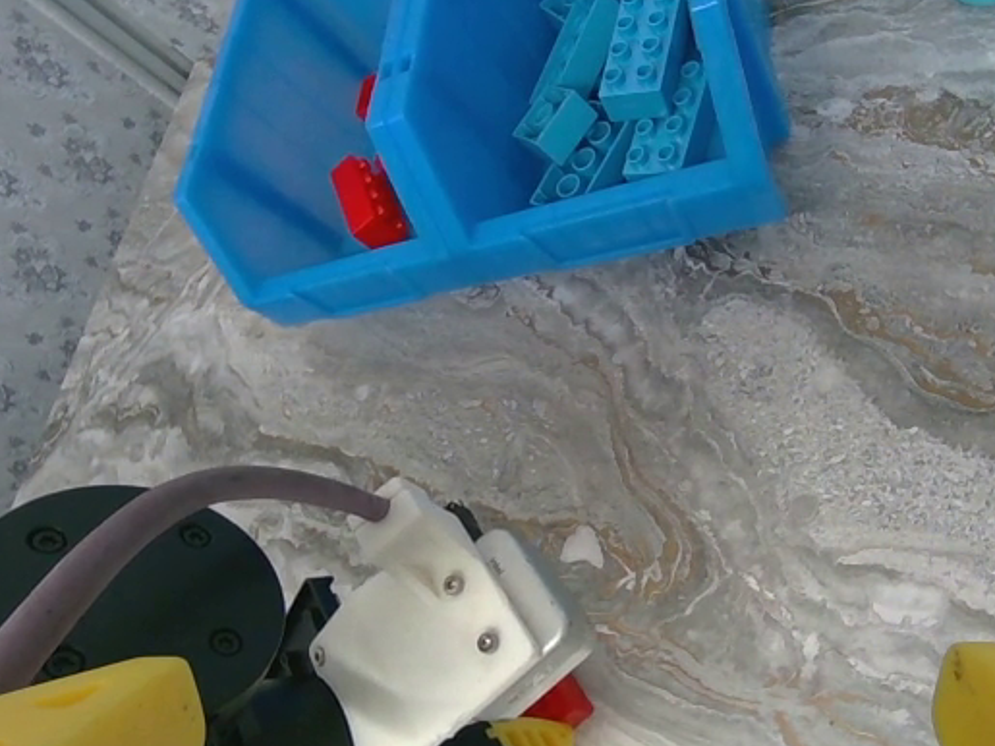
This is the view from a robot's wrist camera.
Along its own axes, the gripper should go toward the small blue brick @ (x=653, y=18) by 4.7 cm right and 8.5 cm up.
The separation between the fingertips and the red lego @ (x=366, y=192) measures 41.4 cm.
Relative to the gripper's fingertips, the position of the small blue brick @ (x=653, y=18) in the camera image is higher.
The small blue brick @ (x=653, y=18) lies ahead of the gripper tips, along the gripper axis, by 34.7 cm.
